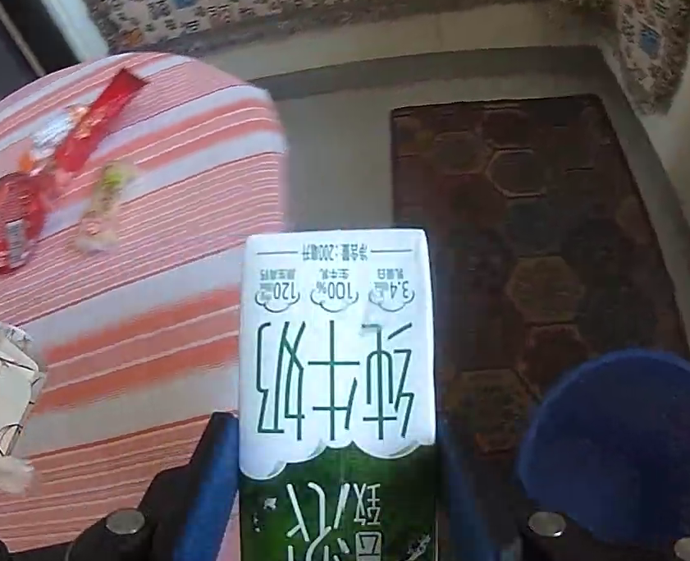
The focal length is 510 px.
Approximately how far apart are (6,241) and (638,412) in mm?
692

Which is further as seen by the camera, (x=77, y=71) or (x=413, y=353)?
(x=77, y=71)

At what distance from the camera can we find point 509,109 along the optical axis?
105.4cm

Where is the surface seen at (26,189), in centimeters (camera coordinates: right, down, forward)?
(-26.6, -7.8, 35.5)

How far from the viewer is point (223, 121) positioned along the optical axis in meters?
0.417

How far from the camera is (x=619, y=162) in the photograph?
3.025 ft

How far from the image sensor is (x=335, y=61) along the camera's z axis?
1.054 meters

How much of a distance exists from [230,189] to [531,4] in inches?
34.97

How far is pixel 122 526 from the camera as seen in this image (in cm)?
7.1

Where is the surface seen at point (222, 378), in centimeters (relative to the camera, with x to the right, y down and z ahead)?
(-7.0, 5.6, 27.9)

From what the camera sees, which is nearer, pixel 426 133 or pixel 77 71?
pixel 77 71

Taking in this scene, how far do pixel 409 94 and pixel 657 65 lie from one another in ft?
1.986

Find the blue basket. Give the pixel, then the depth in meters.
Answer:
[640,454], 0.556 meters

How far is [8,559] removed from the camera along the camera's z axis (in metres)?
0.061

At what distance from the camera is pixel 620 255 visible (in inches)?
31.79

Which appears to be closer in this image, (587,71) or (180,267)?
(180,267)

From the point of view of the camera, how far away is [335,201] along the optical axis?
0.991m

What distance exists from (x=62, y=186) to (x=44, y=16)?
72.0 centimetres
